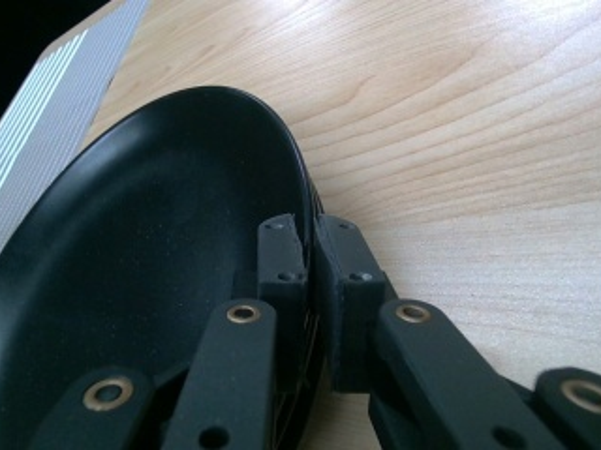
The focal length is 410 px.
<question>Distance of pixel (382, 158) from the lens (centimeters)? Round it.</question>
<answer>Around 18 cm.</answer>
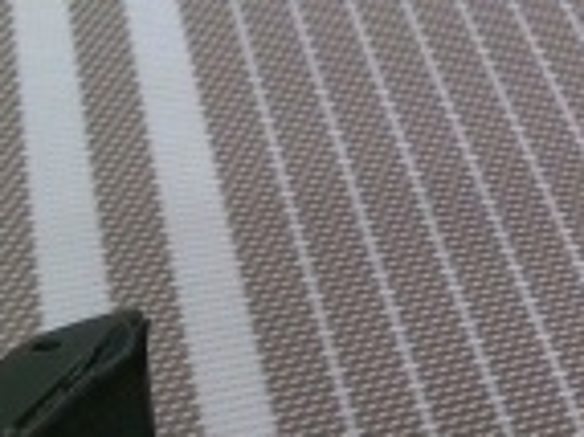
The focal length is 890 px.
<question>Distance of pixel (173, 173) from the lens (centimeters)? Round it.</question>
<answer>Around 18 cm.</answer>
